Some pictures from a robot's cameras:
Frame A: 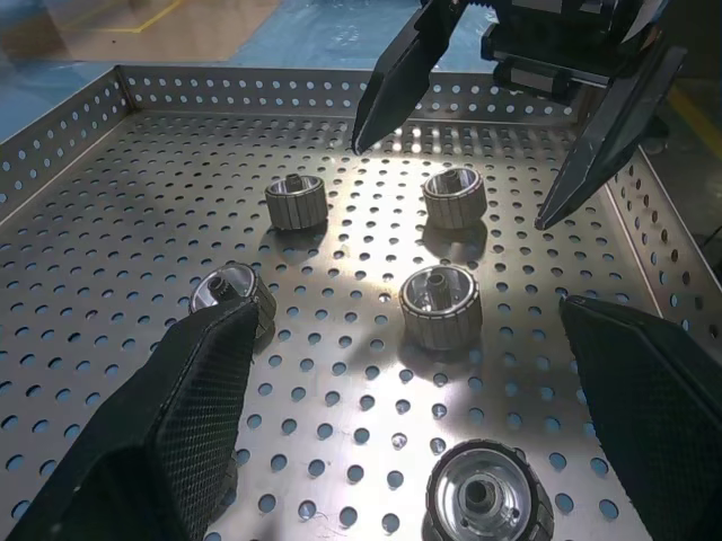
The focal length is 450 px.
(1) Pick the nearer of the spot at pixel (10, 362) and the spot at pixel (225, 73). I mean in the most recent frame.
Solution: the spot at pixel (10, 362)
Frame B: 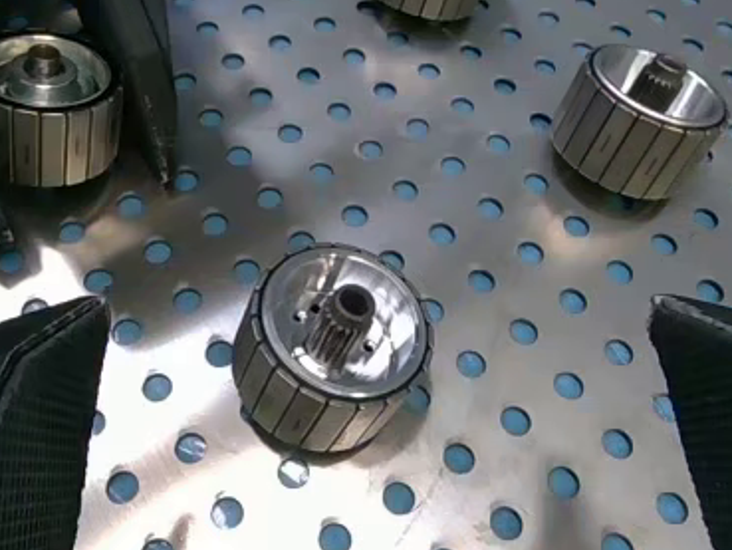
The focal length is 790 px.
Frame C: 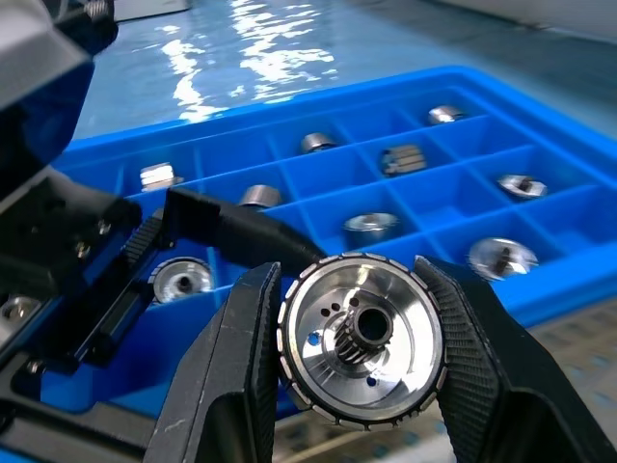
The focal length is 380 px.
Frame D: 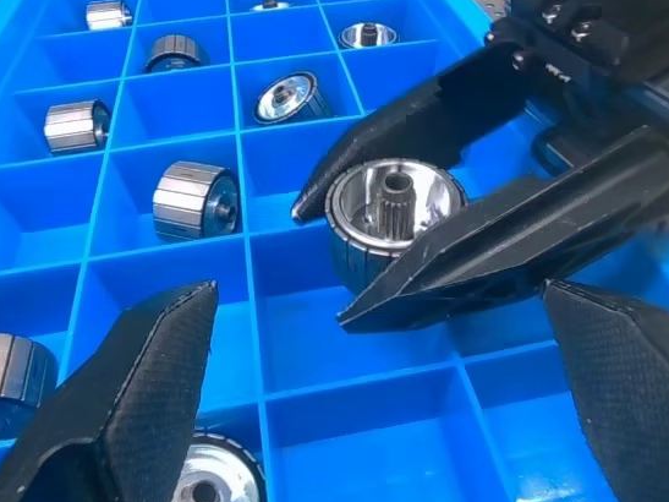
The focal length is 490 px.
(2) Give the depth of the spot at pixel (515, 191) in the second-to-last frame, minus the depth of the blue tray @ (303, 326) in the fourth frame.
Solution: 39mm
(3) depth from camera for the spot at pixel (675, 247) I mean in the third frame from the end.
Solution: approximately 198mm
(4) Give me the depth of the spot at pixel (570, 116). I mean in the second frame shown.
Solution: approximately 198mm
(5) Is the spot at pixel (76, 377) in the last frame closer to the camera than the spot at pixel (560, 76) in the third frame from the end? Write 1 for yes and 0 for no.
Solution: 1
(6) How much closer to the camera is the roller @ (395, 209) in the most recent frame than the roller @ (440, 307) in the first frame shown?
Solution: 64mm
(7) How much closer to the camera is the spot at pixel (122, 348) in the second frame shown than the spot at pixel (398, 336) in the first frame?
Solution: 49mm
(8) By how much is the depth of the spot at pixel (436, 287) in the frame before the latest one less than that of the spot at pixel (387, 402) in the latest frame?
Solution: 53mm
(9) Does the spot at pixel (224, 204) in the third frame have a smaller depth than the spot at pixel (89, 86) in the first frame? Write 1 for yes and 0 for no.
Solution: 1
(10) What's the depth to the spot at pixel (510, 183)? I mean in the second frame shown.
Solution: approximately 201mm
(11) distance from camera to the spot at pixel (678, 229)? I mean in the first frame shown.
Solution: approximately 218mm
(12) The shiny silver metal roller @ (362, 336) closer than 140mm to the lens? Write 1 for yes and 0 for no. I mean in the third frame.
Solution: 1
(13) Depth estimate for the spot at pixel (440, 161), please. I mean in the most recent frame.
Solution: approximately 162mm
